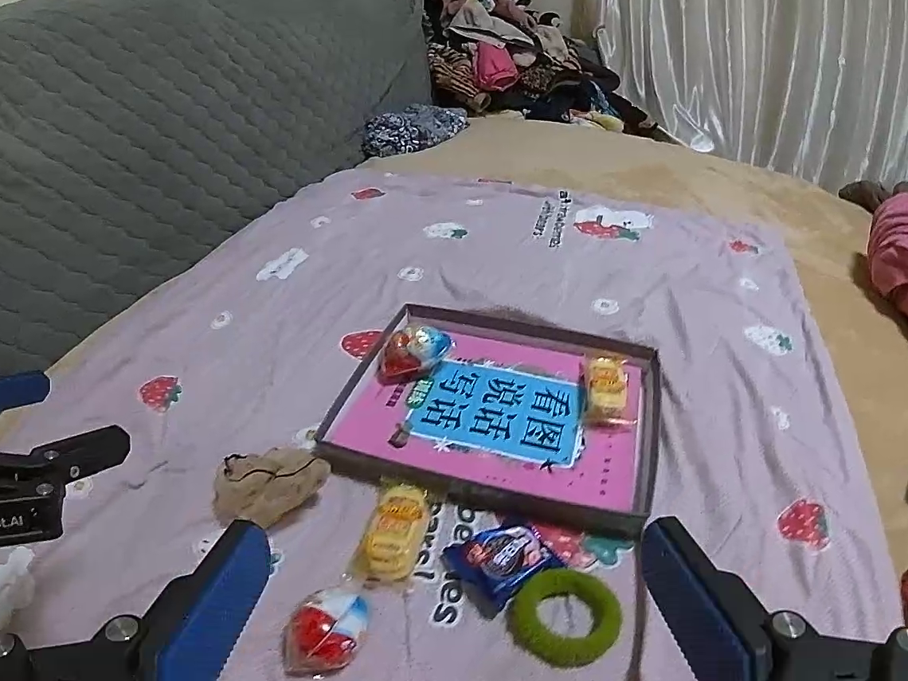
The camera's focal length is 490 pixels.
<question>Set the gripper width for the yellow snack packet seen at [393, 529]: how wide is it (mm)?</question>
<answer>Approximately 46 millimetres</answer>
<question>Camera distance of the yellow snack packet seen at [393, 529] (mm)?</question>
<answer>Approximately 364 millimetres</answer>
